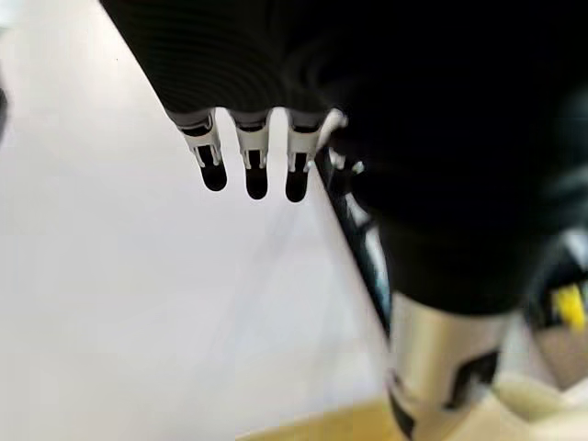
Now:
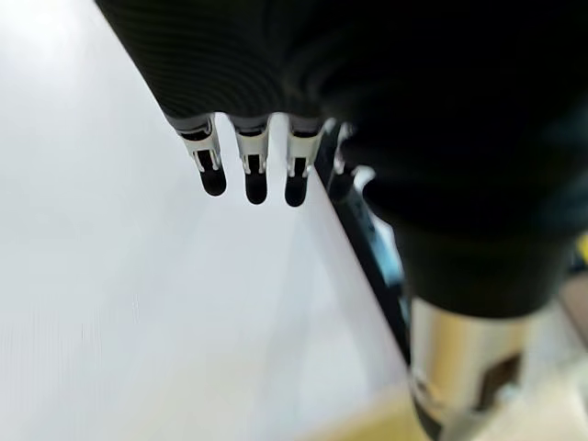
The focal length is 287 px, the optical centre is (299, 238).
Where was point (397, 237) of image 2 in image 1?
on the gripper
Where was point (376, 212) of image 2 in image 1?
on the gripper
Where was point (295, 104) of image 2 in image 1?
on the gripper
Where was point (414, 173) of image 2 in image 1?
on the gripper
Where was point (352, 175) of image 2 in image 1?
on the gripper
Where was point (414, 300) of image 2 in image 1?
on the gripper
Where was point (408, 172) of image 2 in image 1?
on the gripper
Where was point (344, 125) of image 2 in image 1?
on the gripper
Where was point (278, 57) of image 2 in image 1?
on the gripper
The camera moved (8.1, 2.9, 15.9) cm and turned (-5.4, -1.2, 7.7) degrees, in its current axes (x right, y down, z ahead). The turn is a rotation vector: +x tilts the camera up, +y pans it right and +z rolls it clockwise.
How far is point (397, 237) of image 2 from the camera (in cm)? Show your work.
Same point in image 1: it moves with the camera, so can't triangulate
Estimated depth ≈ 6.7 cm
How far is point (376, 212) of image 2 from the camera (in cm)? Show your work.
Same point in image 1: it moves with the camera, so can't triangulate
Estimated depth ≈ 6.8 cm
